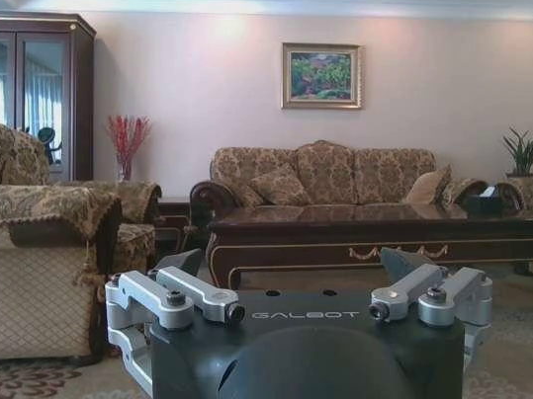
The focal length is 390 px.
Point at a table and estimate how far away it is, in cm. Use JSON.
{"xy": [390, 236], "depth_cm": 175.2}
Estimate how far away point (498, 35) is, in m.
4.06
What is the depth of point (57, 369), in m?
1.43
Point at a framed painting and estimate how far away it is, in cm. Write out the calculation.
Location: (320, 75)
Edges: (283, 76), (363, 76)
Apparent span = 363 - 283 = 80 px
Real span ≈ 80.8 cm
Depth = focal length × real span / apparent span = 390 × 80.8 / 80 = 393.9 cm
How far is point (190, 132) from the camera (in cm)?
378.5
